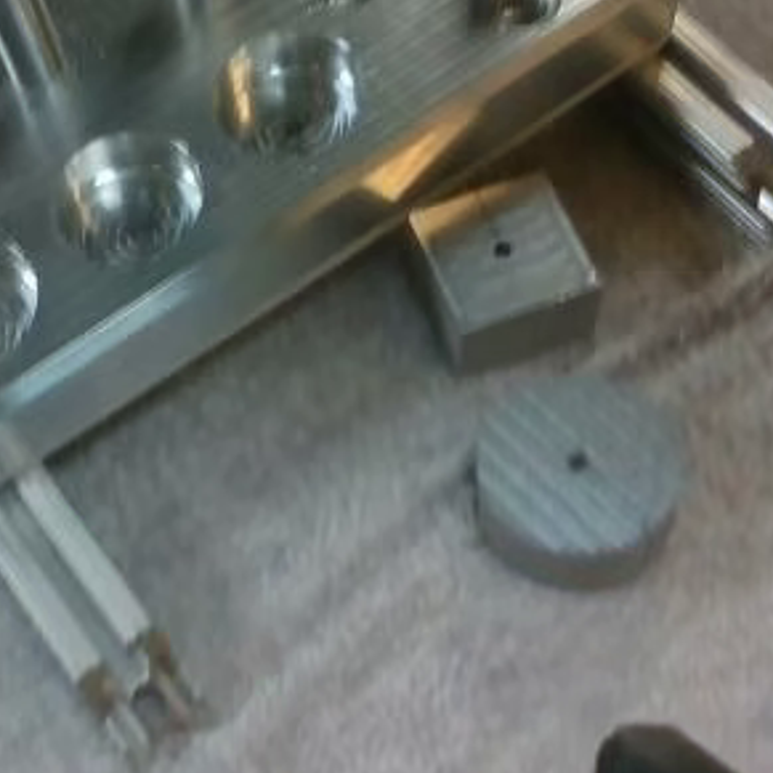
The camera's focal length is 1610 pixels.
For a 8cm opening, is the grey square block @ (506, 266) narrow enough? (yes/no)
Yes.

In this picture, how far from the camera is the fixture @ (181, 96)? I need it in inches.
17.2in.

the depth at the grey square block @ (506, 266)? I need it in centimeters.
42.8cm.

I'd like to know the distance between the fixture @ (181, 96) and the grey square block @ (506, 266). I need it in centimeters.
9.8cm.

